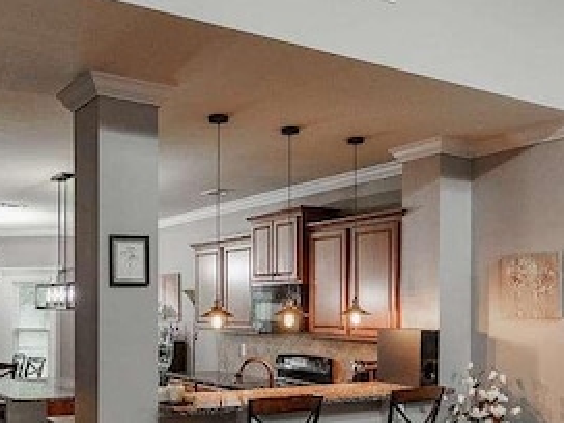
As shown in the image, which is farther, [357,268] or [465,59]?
[357,268]

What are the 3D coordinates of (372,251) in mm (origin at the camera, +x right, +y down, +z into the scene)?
(680, 326, 5559)

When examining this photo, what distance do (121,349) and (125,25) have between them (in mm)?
1532

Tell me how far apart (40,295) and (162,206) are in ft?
10.1

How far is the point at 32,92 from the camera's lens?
147 inches

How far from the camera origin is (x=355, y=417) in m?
4.36

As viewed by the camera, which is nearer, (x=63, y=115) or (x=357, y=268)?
(x=63, y=115)

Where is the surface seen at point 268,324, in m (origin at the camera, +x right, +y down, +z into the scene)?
(-0.14, 1.10, 6.79)

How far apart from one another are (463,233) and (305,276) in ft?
5.41

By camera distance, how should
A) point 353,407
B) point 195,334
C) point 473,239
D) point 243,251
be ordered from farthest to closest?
point 195,334
point 243,251
point 473,239
point 353,407

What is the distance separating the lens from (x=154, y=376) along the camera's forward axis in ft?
11.6

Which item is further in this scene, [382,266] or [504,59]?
[382,266]

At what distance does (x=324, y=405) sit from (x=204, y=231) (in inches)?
194

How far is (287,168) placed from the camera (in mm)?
6218

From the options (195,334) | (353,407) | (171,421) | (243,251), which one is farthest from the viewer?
(195,334)

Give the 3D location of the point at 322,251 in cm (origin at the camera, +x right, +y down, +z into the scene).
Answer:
(33, 36, 613)

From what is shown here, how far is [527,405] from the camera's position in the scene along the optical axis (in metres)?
4.68

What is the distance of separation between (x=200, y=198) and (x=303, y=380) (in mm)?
2317

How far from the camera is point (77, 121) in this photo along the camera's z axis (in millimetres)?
3752

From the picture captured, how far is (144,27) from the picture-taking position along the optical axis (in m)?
3.00

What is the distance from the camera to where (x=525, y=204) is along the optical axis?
4862mm

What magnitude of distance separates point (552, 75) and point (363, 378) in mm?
2737

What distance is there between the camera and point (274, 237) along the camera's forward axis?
671 cm
